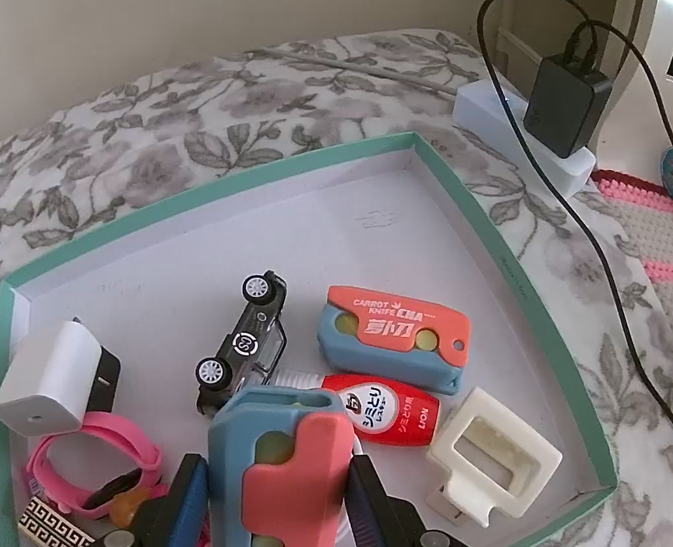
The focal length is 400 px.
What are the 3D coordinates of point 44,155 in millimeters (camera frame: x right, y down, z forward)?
(-289, -142, 328)

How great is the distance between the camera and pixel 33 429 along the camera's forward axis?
0.125m

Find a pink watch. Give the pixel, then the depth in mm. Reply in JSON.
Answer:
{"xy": [98, 471], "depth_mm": 159}

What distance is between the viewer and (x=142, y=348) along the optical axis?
0.199 metres

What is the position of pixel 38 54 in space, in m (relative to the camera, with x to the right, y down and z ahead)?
(-0.336, -0.299, 0.343)

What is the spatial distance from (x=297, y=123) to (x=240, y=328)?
191 mm

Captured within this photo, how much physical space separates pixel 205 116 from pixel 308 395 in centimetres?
29.3

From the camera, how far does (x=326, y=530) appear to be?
3.97 inches

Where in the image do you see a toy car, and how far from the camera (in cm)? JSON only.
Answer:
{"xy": [245, 350], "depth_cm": 16.4}

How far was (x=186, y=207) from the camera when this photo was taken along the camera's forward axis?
231 mm

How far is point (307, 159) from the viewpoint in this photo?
0.241m

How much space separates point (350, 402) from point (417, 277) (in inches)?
3.42

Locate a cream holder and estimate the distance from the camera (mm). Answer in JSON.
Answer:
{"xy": [494, 461], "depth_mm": 149}

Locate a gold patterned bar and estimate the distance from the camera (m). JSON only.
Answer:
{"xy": [52, 530], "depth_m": 0.120}

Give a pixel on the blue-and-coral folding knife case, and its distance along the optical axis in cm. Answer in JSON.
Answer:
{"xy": [281, 487], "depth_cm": 9.9}

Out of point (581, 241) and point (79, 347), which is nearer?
point (79, 347)

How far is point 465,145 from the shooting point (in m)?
0.291

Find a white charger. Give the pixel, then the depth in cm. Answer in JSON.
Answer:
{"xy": [49, 386], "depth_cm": 11.8}

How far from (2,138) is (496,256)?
59.4 centimetres

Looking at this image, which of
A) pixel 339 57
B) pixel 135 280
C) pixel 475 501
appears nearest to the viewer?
pixel 475 501

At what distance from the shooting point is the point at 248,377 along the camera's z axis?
15.9 cm

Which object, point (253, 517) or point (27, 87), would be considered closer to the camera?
point (253, 517)

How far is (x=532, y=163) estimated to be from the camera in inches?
9.64
